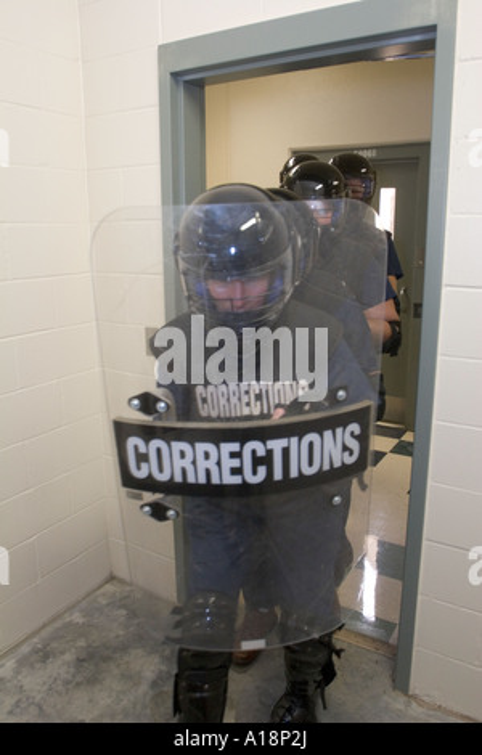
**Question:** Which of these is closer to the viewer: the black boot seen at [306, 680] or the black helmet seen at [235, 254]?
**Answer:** The black helmet, it seems.

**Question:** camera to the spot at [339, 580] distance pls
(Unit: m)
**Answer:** Somewhere near 1.86m.

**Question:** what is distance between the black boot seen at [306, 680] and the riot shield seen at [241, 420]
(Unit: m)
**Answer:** Best guess: 1.01m.

